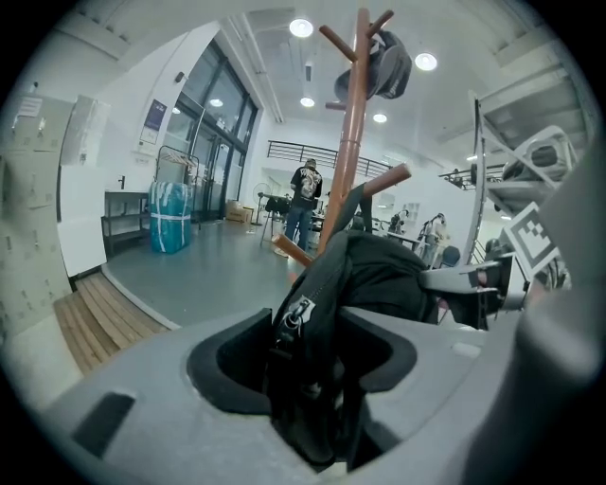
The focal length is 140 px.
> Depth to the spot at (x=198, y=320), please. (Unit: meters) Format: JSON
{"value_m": 0.808}
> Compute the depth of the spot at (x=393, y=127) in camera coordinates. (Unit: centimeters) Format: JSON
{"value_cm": 388.4}
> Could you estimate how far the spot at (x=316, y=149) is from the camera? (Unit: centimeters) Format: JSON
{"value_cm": 536.5}
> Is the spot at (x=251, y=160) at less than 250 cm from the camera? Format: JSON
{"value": false}
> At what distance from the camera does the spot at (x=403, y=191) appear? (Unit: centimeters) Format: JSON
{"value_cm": 429.4}
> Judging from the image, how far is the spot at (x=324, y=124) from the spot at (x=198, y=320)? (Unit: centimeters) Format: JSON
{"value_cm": 712.7}
